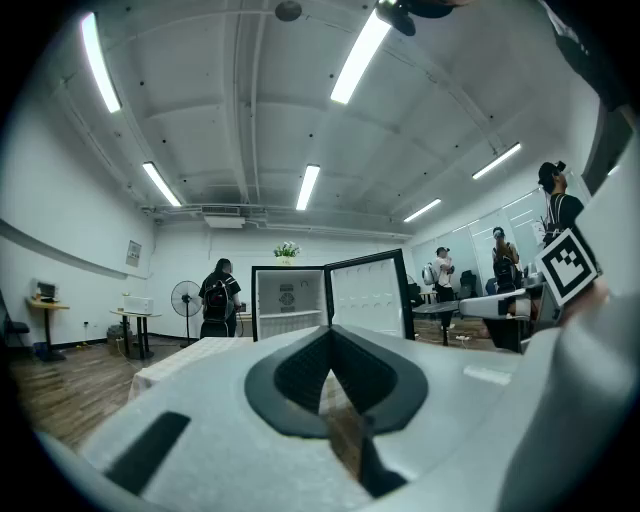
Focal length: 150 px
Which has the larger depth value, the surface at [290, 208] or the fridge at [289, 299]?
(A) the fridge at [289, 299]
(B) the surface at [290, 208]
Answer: B
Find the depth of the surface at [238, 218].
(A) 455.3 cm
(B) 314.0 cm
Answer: B
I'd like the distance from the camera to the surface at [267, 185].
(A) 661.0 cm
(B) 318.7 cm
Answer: B
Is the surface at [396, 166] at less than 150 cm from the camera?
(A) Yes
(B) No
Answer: B
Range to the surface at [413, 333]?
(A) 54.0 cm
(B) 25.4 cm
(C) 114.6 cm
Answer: A
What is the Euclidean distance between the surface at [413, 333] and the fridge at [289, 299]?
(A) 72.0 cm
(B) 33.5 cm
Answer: A
